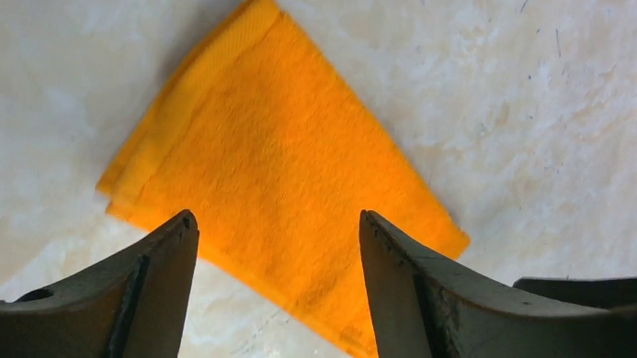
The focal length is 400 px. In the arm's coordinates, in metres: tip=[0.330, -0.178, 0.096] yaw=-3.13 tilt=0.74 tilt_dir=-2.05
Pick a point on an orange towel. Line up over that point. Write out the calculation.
Orange towel: at (258, 149)
Where the gripper would land: (226, 179)
Error right in the picture ≈ 0.018 m
Error up in the picture ≈ 0.016 m
Picture right, in the arm's axes = (cos(yaw), sin(yaw)) = (cos(-3.13), sin(-3.13)) = (-1.000, -0.012)
Picture up, in the arm's axes = (-sin(yaw), cos(yaw)) = (0.012, -1.000)
Move = error right × picture right + error up × picture up = 0.018 × (-1.000, -0.012) + 0.016 × (0.012, -1.000) = (-0.018, -0.016) m
Goal = tip + move = (0.330, -0.178) + (-0.018, -0.016) = (0.312, -0.194) m
Length of the move = √((-0.018)² + (-0.016)²) = 0.024 m
Lined up already (within 0.02 m)? 0.024 ≥ 0.02, so no
